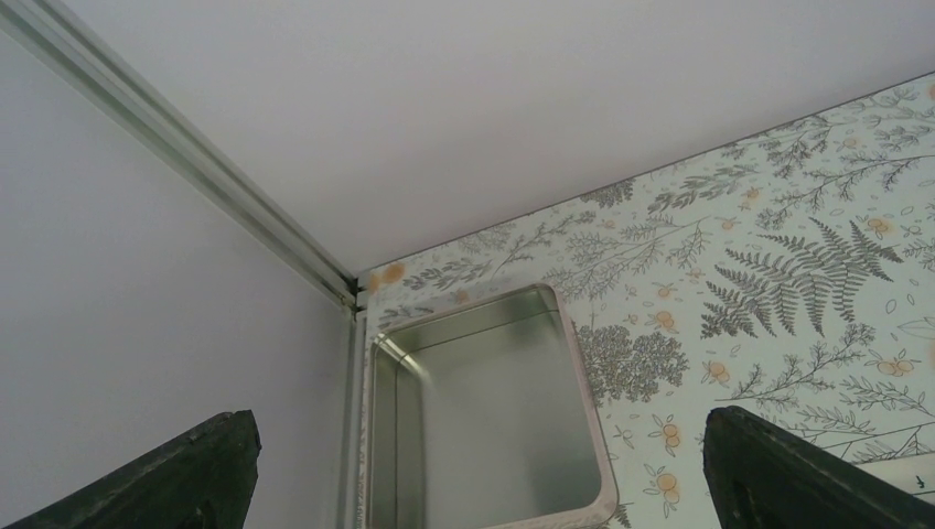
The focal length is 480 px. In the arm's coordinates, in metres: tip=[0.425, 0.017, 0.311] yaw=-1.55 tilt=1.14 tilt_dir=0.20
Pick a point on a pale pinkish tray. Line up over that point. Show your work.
Pale pinkish tray: at (584, 398)
Spot straight below the gripper: below the picture
Offset right in the picture ≈ -0.016 m
Offset up in the picture ≈ 0.106 m
Picture right, in the arm's axes = (cos(yaw), sin(yaw)) = (cos(-1.55), sin(-1.55)) = (0.021, -1.000)
Picture up, in the arm's axes = (-sin(yaw), cos(yaw)) = (1.000, 0.021)
Move = offset right × picture right + offset up × picture up = -0.016 × (0.021, -1.000) + 0.106 × (1.000, 0.021) = (0.106, 0.018) m
Target = tip + move = (0.425, 0.017) + (0.106, 0.018) = (0.531, 0.035) m
Length of the move = √(0.106² + 0.018²) = 0.108 m
Already lined up (within 0.02 m)? 0.108 ≥ 0.02, so no
